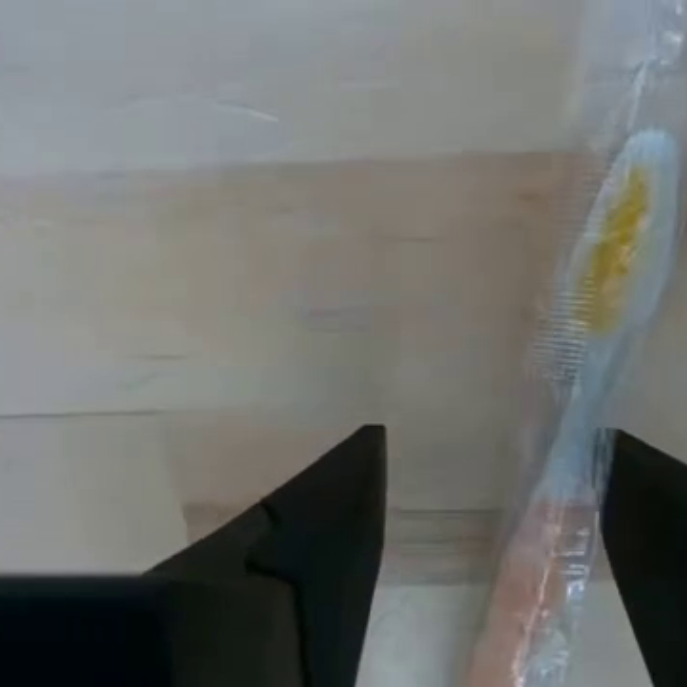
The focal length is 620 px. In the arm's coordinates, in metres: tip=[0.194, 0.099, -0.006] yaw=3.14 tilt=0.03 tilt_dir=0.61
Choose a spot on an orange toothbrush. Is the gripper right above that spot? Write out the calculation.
Orange toothbrush: at (596, 382)
Spot straight below the gripper: (489, 428)
Error right in the picture ~ 0.019 m
Error up in the picture ~ 0.010 m
Picture right, in the arm's axes = (cos(yaw), sin(yaw)) = (cos(3.14), sin(3.14)) = (-1.000, 0.002)
Picture up, in the arm's axes = (-sin(yaw), cos(yaw)) = (-0.002, -1.000)
Move = error right * picture right + error up * picture up = 0.019 * (-1.000, 0.002) + 0.010 * (-0.002, -1.000) = (-0.019, -0.010) m
Target = tip + move = (0.194, 0.099) + (-0.019, -0.010) = (0.175, 0.089) m
Distance to move = sqrt((-0.019)**2 + (-0.010)**2) = 0.021 m
Lined up (within 0.02 m)? 0.021 >= 0.02, so no
